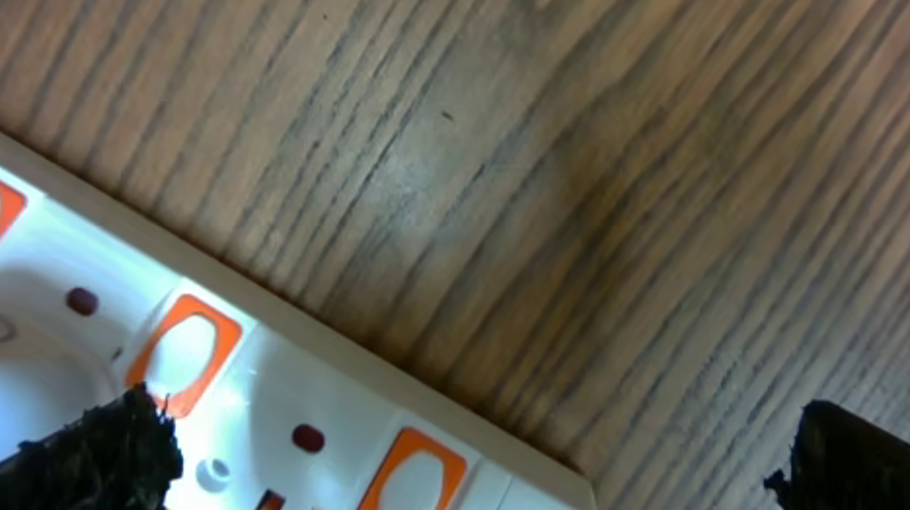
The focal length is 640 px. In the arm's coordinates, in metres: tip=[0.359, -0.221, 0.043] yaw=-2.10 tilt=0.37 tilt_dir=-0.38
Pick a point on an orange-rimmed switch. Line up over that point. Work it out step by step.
Orange-rimmed switch: at (414, 485)
Where the gripper would land: (502, 335)
Gap right in the image ≈ -0.017 m
Gap up in the image ≈ -0.025 m
Image right, in the arm's axes = (cos(yaw), sin(yaw)) = (cos(-2.10), sin(-2.10)) = (-0.505, -0.863)
Image up, in the arm's axes = (-sin(yaw), cos(yaw)) = (0.863, -0.505)
Move = gap right · image right + gap up · image up = -0.017 · (-0.505, -0.863) + (-0.025) · (0.863, -0.505) = (-0.013, 0.027) m
New position = tip + move = (0.359, -0.221) + (-0.013, 0.027) = (0.346, -0.194) m
Length of the move = √((-0.013)² + 0.027²) = 0.030 m
Lined up before the move (within 0.02 m)? 0.030 ≥ 0.02, so no
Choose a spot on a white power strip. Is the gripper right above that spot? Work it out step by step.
White power strip: at (341, 464)
Where the gripper would land: (502, 335)
Gap right in the image ≈ -0.031 m
Gap up in the image ≈ -0.020 m
Image right, in the arm's axes = (cos(yaw), sin(yaw)) = (cos(-2.10), sin(-2.10)) = (-0.505, -0.863)
Image up, in the arm's axes = (-sin(yaw), cos(yaw)) = (0.863, -0.505)
Move = gap right · image right + gap up · image up = -0.031 · (-0.505, -0.863) + (-0.020) · (0.863, -0.505) = (-0.002, 0.037) m
New position = tip + move = (0.359, -0.221) + (-0.002, 0.037) = (0.357, -0.184) m
Length of the move = √((-0.002)² + 0.037²) = 0.037 m
Lined up (within 0.02 m)? 0.037 ≥ 0.02, so no
